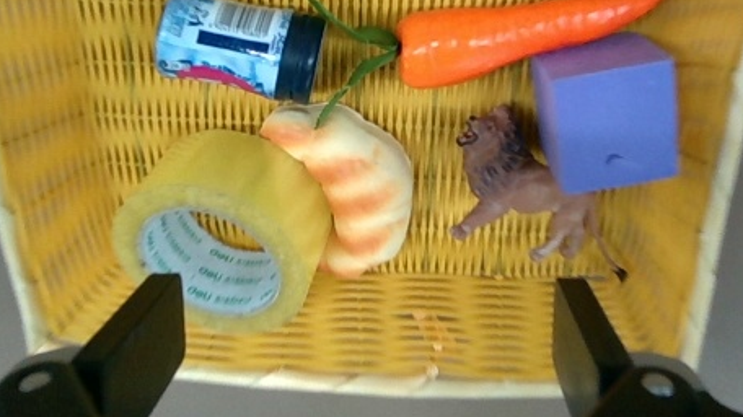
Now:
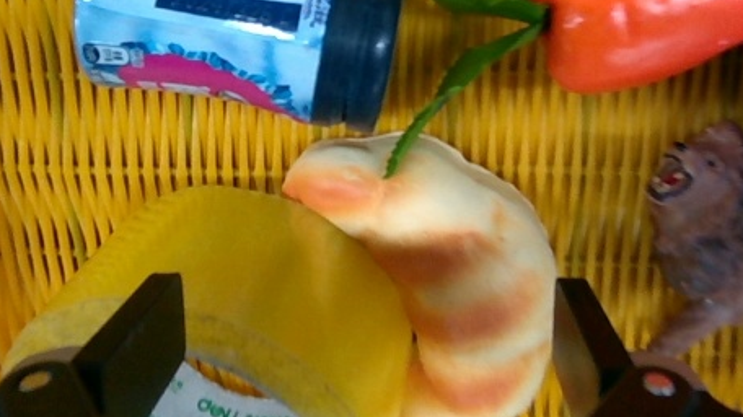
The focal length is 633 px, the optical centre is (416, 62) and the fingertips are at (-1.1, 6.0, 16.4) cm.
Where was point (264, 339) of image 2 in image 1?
[249, 206]
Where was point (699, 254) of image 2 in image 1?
[483, 175]
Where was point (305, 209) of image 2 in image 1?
[272, 143]
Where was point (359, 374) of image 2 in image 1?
[297, 227]
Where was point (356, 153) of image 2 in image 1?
[300, 114]
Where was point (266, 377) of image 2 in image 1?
[249, 224]
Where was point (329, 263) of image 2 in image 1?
[284, 172]
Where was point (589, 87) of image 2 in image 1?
[421, 86]
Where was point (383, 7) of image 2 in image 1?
[312, 43]
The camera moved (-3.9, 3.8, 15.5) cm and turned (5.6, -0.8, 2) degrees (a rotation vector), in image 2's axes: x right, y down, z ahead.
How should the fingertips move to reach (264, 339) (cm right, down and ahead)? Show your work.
Match in image 1: (249, 206)
Lens distortion: small
With the camera's turn undone = (249, 206) rotated by (-5.6, 0.8, -2) degrees = (260, 278)
Parallax in y = 278 - 339 = -61 px
Pixels from centre = 278 - 62 = 216 px
Depth = (focal length × move down - pixels from centre × move ahead) / parallax = (633 × 3.8 - 216 × 15.5) / (-61) = (2405.4 - 3348) / (-61) = -942.6 / (-61) = 15.5 cm
Right of the camera = (x - centre x) × depth / focal length = (264 - 416) × 15.5 / 633 = -3.7 cm
Down from the camera = (y - centre y) × depth / focal length = (339 - 62) × 15.5 / 633 = 6.8 cm
Offset = (right, down, depth) - fingertips = (-3.7, 6.8, 15.5) - (-1.1, 6.0, 16.4) = (-2.6, 0.8, -0.9) cm
If I closed now, would that point be between the fingertips? maybe
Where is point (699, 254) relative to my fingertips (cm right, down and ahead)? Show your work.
Match in image 1: (483, 175)
Lens distortion: small
With the camera's turn undone = (483, 175) rotated by (-5.6, 0.8, -2) degrees = (499, 238)
Parallax in x = 499 - 699 = -200 px
Pixels from centre = 499 - 416 = 83 px
Depth = (focal length × move right - pixels from centre × move ahead) / parallax = (633 × (-3.9) - 83 × 15.5) / (-200) = (-2468.7 - 1286.5) / (-200) = -3755.2 / (-200) = 18.8 cm
Right of the camera = (x - centre x) × depth / focal length = (699 - 416) × 18.8 / 633 = 8.4 cm
Down from the camera = (y - centre y) × depth / focal length = (254 - 62) × 18.8 / 633 = 5.7 cm
Offset = (right, down, depth) - fingertips = (8.4, 5.7, 18.8) - (-1.1, 6.0, 16.4) = (9.5, -0.3, 2.4) cm
If I closed now, would that point be between the fingertips? no
